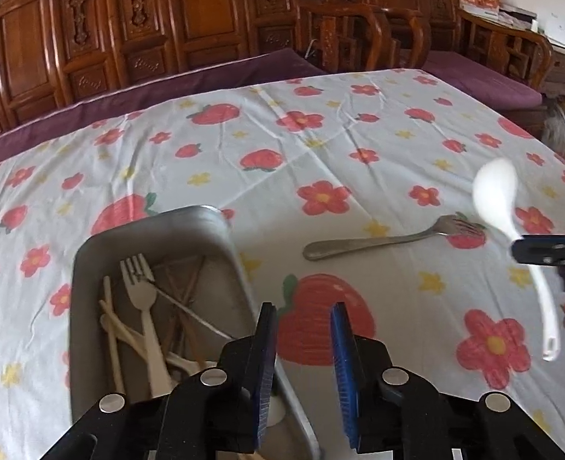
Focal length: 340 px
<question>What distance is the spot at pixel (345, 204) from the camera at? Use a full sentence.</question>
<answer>The camera is separated from the spot at pixel (345, 204) by 331 mm.</answer>
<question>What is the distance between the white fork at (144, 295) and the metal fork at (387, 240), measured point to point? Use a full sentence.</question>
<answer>The Euclidean distance from the white fork at (144, 295) to the metal fork at (387, 240) measures 212 mm.</answer>
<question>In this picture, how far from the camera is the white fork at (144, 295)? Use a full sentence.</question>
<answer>In this image, the depth of the white fork at (144, 295) is roughly 249 mm.</answer>
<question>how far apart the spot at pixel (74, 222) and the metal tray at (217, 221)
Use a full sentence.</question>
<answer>The 3D distance between the spot at pixel (74, 222) and the metal tray at (217, 221) comes to 206 mm.</answer>
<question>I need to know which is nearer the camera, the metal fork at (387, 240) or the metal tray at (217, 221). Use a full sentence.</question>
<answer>Of the metal fork at (387, 240) and the metal tray at (217, 221), the one in front from the camera's view is the metal tray.</answer>
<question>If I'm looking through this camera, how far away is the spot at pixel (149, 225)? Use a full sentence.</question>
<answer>Looking through the camera, the spot at pixel (149, 225) is about 250 mm away.</answer>
